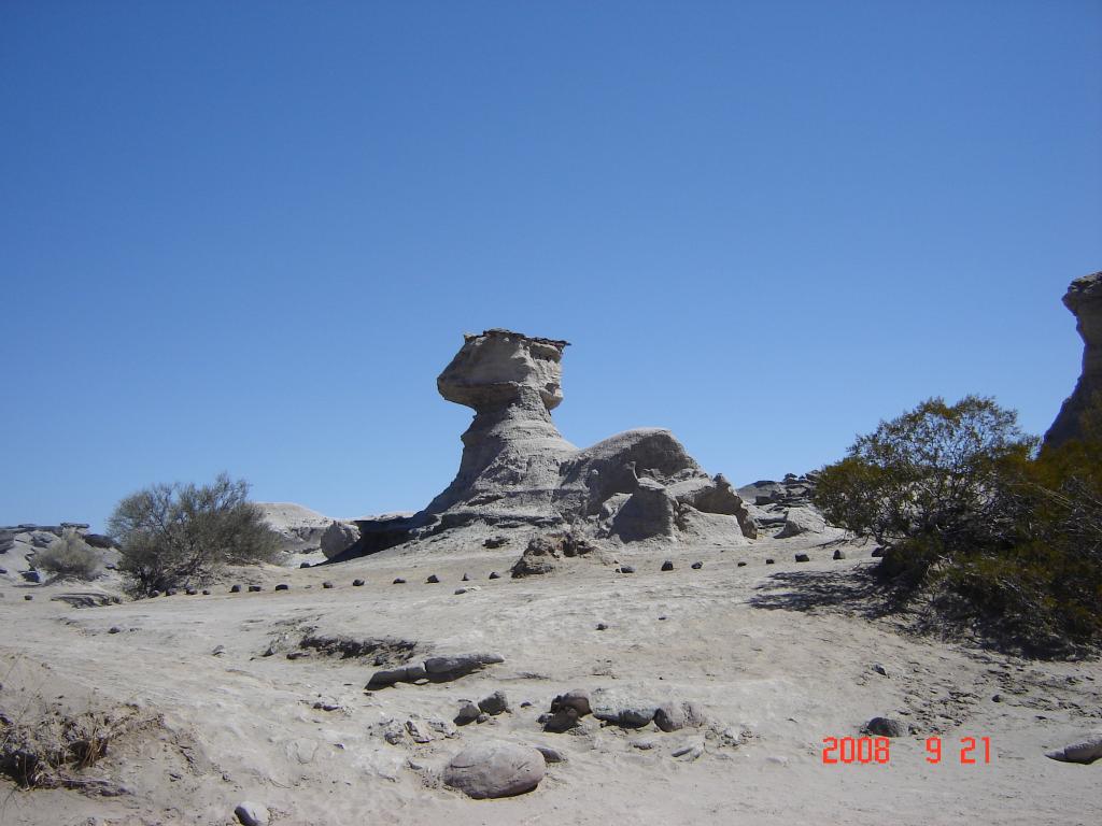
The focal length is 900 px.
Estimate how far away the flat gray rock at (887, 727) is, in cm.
779.7
